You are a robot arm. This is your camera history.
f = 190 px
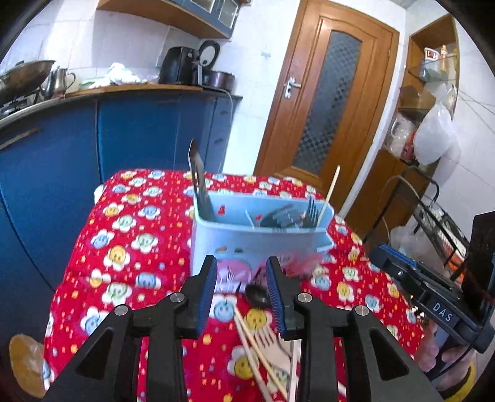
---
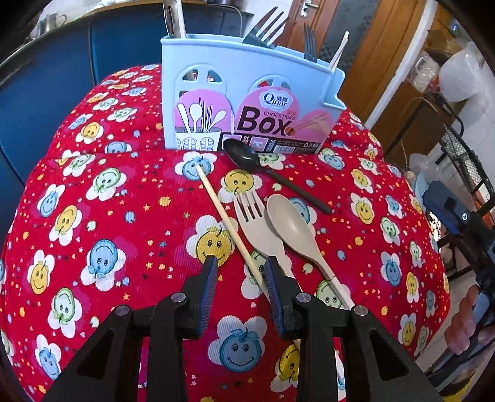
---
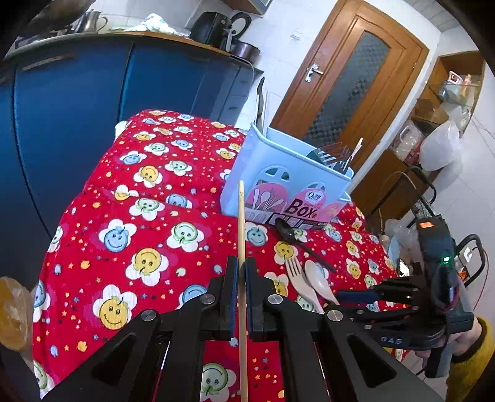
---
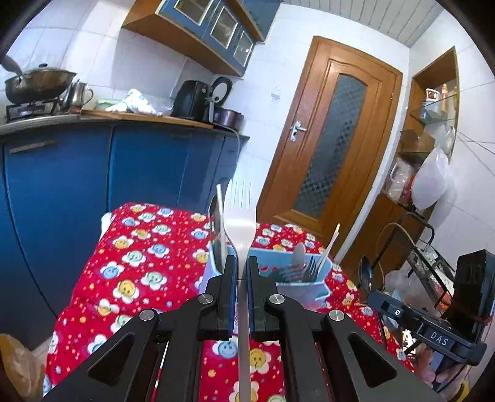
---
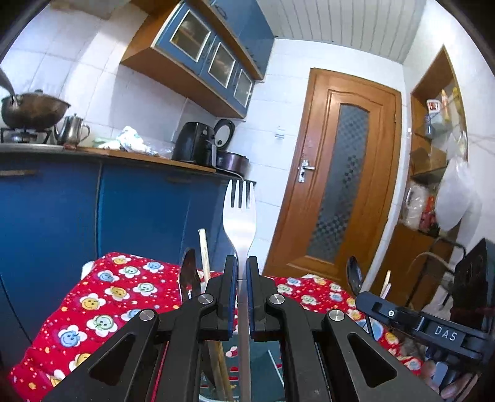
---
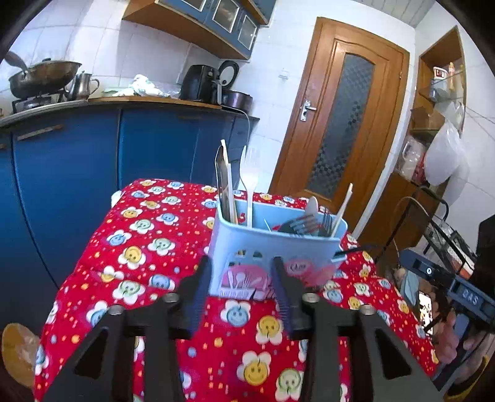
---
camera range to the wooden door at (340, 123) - 1244 mm
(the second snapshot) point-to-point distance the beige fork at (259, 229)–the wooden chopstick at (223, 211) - 31 mm
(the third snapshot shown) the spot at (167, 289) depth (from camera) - 149 mm
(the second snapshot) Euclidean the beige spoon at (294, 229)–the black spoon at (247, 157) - 74 mm
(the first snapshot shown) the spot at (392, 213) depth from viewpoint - 747 mm
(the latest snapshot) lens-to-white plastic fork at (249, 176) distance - 236 mm
